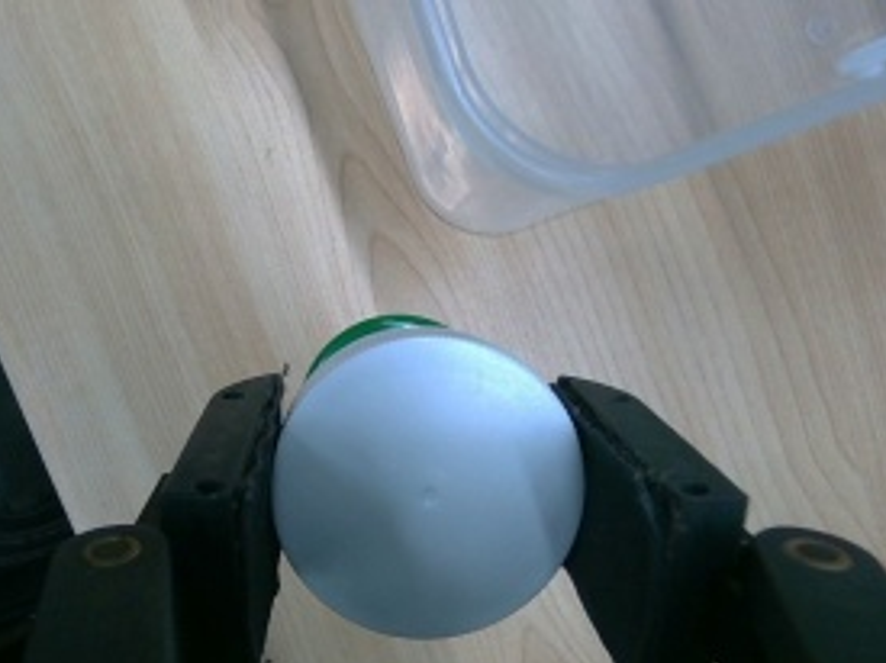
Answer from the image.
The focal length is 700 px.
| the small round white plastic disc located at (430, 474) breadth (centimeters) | 3.7 |
